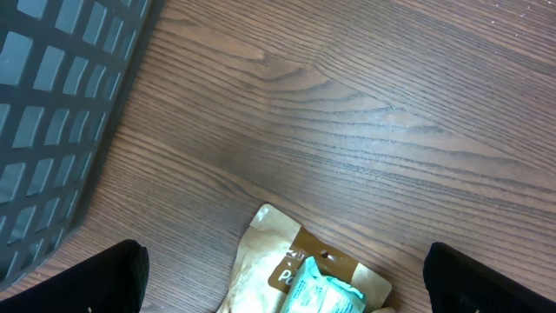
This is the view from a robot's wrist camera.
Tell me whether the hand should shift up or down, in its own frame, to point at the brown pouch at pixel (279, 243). Down.
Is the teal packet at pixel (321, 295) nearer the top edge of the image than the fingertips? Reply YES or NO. NO.
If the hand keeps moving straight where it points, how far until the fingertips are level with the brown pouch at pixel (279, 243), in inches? ~5.2 in.
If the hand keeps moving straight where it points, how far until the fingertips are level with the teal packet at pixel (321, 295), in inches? ~3.9 in.
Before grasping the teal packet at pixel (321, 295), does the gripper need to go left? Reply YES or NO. NO.
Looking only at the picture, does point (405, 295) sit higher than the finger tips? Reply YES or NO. NO.
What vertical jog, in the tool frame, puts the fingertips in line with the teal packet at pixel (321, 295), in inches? Down: 5.8 in.
